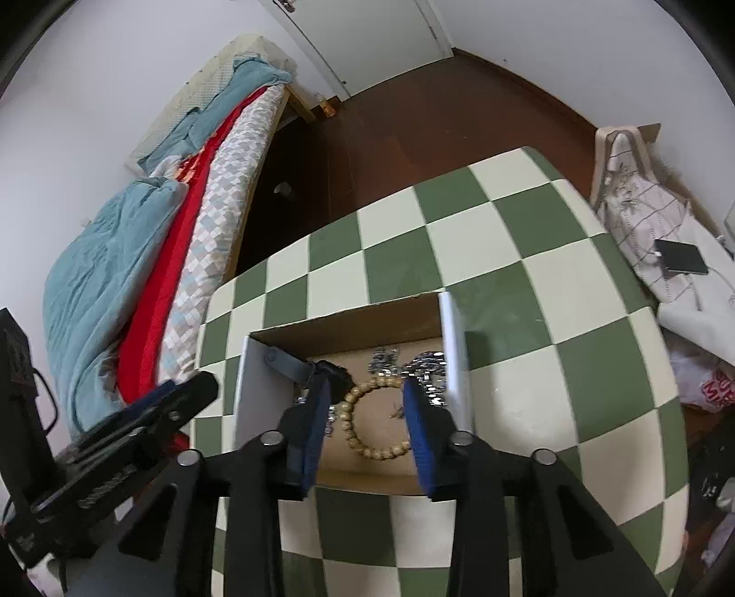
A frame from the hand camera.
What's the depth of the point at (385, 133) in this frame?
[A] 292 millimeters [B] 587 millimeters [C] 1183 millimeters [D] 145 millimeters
[C] 1183 millimeters
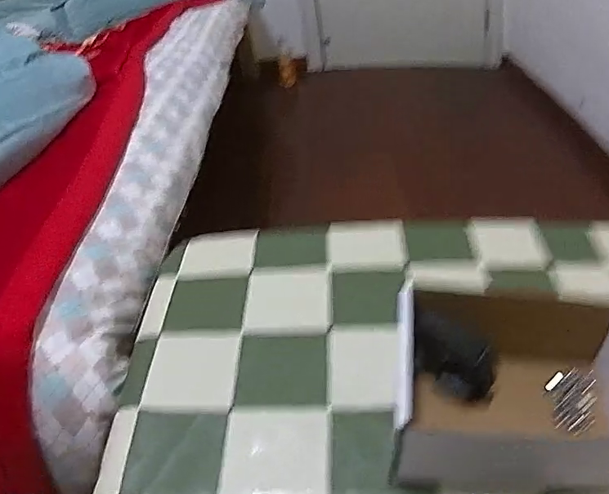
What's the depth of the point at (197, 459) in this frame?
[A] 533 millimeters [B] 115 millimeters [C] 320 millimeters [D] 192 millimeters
[C] 320 millimeters
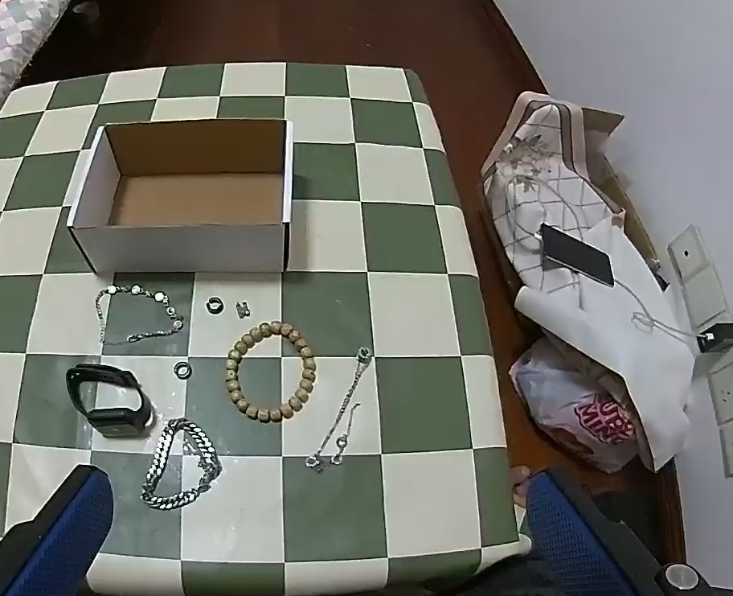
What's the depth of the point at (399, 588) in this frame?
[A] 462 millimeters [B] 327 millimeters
[B] 327 millimeters
